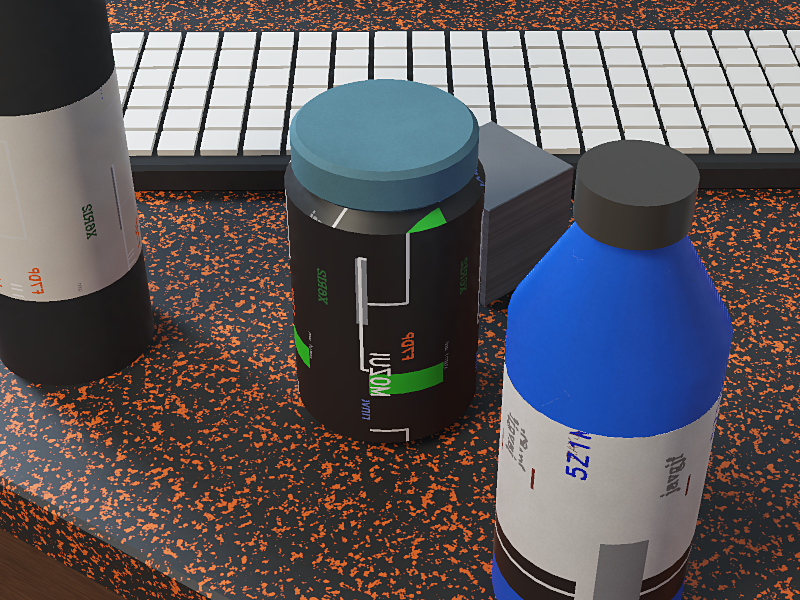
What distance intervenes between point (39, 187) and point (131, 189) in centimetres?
4.2

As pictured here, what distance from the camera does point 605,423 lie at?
345mm

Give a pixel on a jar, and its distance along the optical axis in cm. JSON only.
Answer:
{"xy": [385, 257], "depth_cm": 41.8}

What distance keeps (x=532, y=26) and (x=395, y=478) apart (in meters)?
0.342

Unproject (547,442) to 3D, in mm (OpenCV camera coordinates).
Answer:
(39, 38, 358)

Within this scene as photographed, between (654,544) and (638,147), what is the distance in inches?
4.46

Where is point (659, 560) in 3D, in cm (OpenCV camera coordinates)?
(7.4, 7.4, 38.3)

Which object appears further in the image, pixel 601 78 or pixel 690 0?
pixel 690 0

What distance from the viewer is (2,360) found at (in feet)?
1.669

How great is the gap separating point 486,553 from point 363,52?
1.019ft

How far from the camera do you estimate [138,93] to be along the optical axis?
0.635 m

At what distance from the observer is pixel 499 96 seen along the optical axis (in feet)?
2.073

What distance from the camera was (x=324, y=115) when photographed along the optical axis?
1.407ft

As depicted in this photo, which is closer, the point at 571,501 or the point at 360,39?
the point at 571,501

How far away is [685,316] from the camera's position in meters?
0.339

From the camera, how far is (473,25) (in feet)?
2.378

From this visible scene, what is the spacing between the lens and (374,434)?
46.5cm

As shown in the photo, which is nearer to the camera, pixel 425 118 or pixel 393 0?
pixel 425 118
